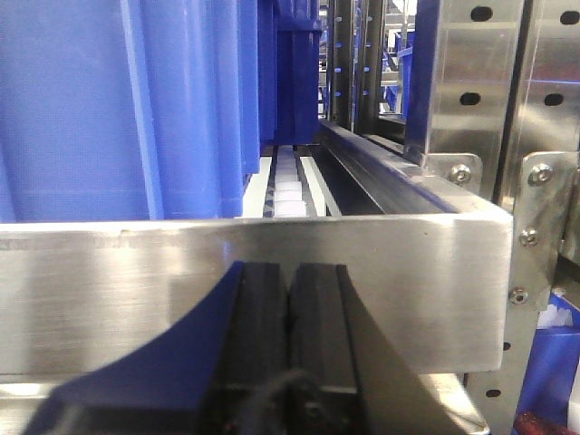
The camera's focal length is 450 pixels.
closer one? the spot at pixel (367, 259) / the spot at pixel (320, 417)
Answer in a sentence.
The spot at pixel (320, 417) is the nearer one.

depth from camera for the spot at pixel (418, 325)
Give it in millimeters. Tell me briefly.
Roughly 197 millimetres from the viewpoint.

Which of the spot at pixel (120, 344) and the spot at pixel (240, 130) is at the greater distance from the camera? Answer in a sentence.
The spot at pixel (240, 130) is farther.

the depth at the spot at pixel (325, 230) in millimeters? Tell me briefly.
Roughly 187 millimetres from the viewpoint.

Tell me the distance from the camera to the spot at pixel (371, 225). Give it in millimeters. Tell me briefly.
About 188 millimetres from the camera.

